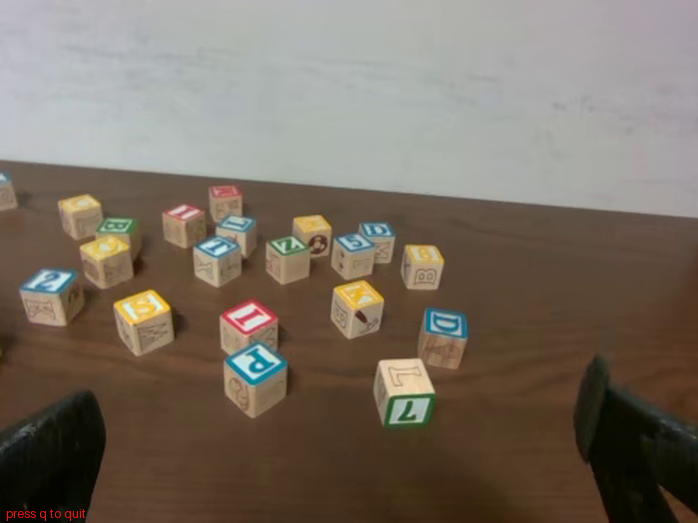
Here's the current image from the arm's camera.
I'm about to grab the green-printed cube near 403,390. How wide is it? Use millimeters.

40 mm.

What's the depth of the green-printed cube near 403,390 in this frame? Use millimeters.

288 mm.

